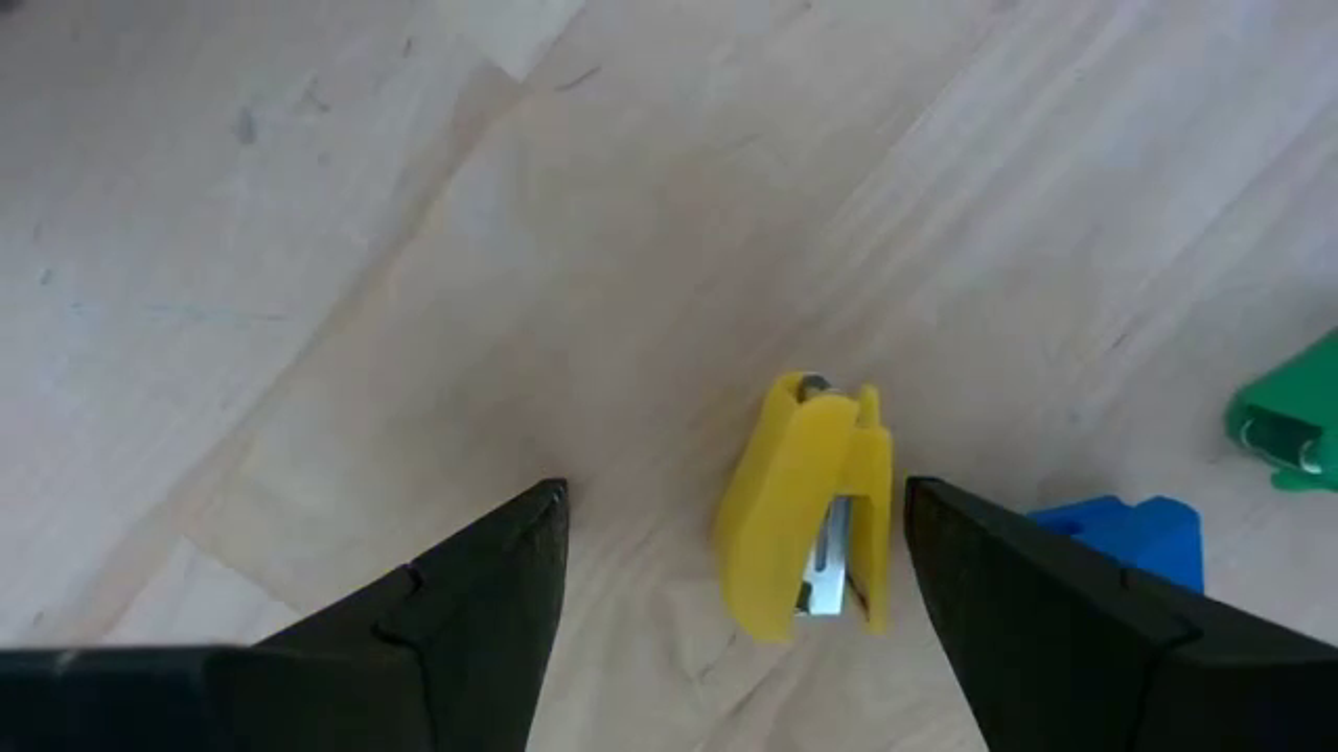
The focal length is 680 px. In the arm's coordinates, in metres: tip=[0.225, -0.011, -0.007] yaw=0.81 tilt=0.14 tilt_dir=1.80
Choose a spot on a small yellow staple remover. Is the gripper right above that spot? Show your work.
Small yellow staple remover: pixel (805, 512)
Spot straight below the gripper: (736, 500)
Error right in the image ~ 0.007 m
Error up in the image ~ 0.004 m
Image right, in the arm's axes = (cos(yaw), sin(yaw)) = (cos(0.81), sin(0.81)) = (0.689, 0.724)
Image up, in the arm's axes = (-sin(yaw), cos(yaw)) = (-0.724, 0.689)
Move = error right * image right + error up * image up = 0.007 * (0.689, 0.724) + 0.004 * (-0.724, 0.689) = (0.002, 0.008) m
Goal = tip + move = (0.225, -0.011) + (0.002, 0.008) = (0.227, -0.003) m
Length of the move = sqrt(0.002**2 + 0.008**2) = 0.008 m
Lined up (within 0.02 m)? 0.008 < 0.02, so yes
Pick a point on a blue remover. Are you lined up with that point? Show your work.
Blue remover: pixel (1132, 531)
Spot straight below the gripper: (736, 500)
Error right in the image ~ 0.061 m
Error up in the image ~ -0.003 m
Image right, in the arm's axes = (cos(yaw), sin(yaw)) = (cos(0.81), sin(0.81)) = (0.689, 0.724)
Image up, in the arm's axes = (-sin(yaw), cos(yaw)) = (-0.724, 0.689)
Move = error right * image right + error up * image up = 0.061 * (0.689, 0.724) + (-0.003) * (-0.724, 0.689) = (0.044, 0.042) m
Goal = tip + move = (0.225, -0.011) + (0.044, 0.042) = (0.269, 0.031) m
Length of the move = sqrt(0.044**2 + 0.042**2) = 0.061 m
Lined up (within 0.02 m)? 0.061 >= 0.02, so no
